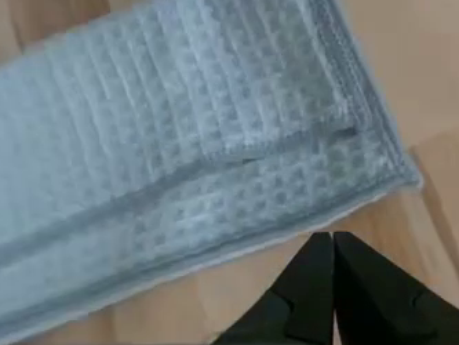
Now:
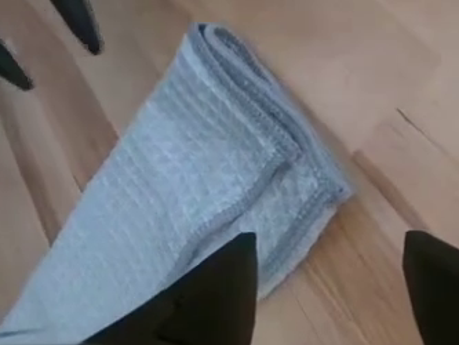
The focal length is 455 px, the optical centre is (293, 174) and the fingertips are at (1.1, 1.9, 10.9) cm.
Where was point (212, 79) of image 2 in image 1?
[310, 8]
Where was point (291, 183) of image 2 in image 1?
[350, 151]
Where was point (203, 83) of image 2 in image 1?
[295, 5]
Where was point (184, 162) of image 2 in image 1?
[212, 71]
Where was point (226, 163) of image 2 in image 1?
[270, 97]
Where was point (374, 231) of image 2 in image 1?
[402, 225]
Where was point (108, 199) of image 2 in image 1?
[84, 67]
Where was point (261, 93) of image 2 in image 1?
[352, 48]
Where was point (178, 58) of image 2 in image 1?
out of view
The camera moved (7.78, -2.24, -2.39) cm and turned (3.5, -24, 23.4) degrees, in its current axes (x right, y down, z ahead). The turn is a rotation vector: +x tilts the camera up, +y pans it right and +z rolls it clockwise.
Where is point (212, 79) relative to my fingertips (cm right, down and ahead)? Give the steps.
Match in image 1: (310, 8)
Lens distortion: small
With the camera's turn undone = (310, 8) rotated by (-3.5, 24, -23.4) degrees = (438, -6)
Parallax in x = 438 - 212 = 226 px
Pixels from centre = 438 - 293 = 145 px
Depth = (focal length * move right - pixels from centre * move ahead) / parallax = (455 * 7.78 - 145 * (-2.39)) / 226 = (3539.9 - (-346.55)) / 226 = 3886.45 / 226 = 17.2 cm
Right of the camera = (x - centre x) * depth / focal length = (212 - 293) * 17.2 / 455 = -3.1 cm
Down from the camera = (y - centre y) * depth / focal length = (79 - 174) * 17.2 / 455 = -3.6 cm
Offset = (right, down, depth) - fingertips = (-3.1, -3.6, 17.2) - (1.1, 1.9, 10.9) = (-4.2, -5.5, 6.3) cm
Between the fingers? no
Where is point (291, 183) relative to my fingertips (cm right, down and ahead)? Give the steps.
Match in image 1: (350, 151)
Lens distortion: small
With the camera's turn undone = (350, 151) rotated by (-3.5, 24, -23.4) degrees = (550, 111)
Parallax in x = 550 - 291 = 259 px
Pixels from centre = 550 - 293 = 257 px
Depth = (focal length * move right - pixels from centre * move ahead) / parallax = (455 * 7.78 - 257 * (-2.39)) / 259 = (3539.9 - (-614.23)) / 259 = 4154.13 / 259 = 16.0 cm
Right of the camera = (x - centre x) * depth / focal length = (291 - 293) * 16.0 / 455 = -0.1 cm
Down from the camera = (y - centre y) * depth / focal length = (183 - 174) * 16.0 / 455 = 0.3 cm
Offset = (right, down, depth) - fingertips = (-0.1, 0.3, 16.0) - (1.1, 1.9, 10.9) = (-1.2, -1.6, 5.1) cm
Between the fingers? no
